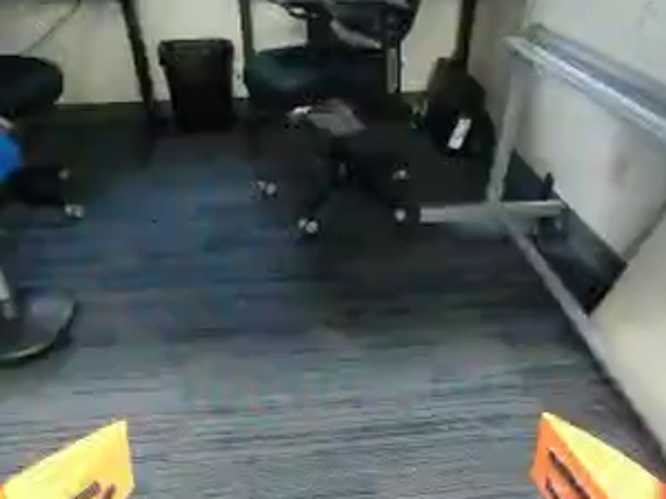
The estimated depth of the spot at (74, 482) from the camera is 14 cm.
The spot at (74, 482) and the spot at (5, 105) are 198 cm apart.
distance from the spot at (203, 347) to the spot at (49, 251) is roughly 81 cm
Straight-line distance, the spot at (556, 387) to the spot at (118, 5): 275 cm.
Between the spot at (203, 347) and the spot at (5, 105), the nearer to the camera turns out to be the spot at (203, 347).
The spot at (118, 5) sits 284 cm from the camera.
